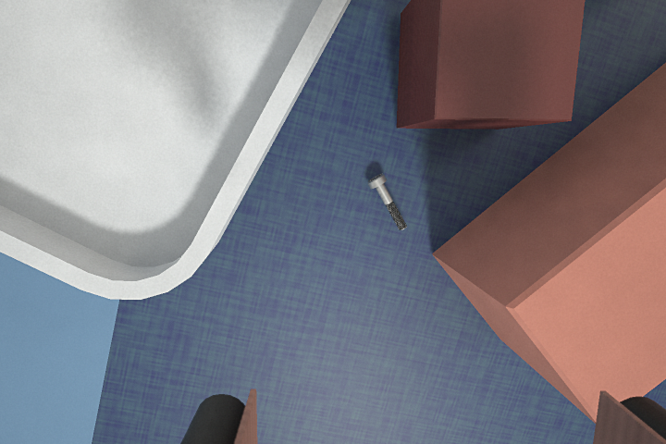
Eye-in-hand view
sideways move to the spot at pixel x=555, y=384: Right by 2.3 in.
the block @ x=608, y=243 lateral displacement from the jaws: Right by 2.3 in.
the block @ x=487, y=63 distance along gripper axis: 1.9 in.
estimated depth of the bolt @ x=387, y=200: 6.2 in.
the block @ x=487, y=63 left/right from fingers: Right by 1.1 in.
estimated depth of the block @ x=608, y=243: 4.3 in.
